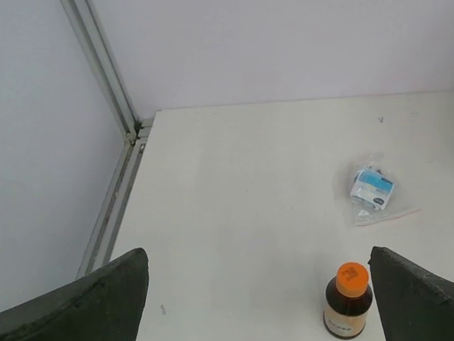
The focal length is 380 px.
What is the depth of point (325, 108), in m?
0.654
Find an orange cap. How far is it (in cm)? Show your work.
Pixel: (352, 278)
Edge pixels: (352, 262), (352, 297)
Span in pixels = 297 - 262 = 35 px
True span ≈ 3.1 cm
Depth = focal length · true span / span in pixels = 380 · 3.1 / 35 = 33.7 cm
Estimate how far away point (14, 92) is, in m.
0.417
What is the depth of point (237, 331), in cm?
41.1
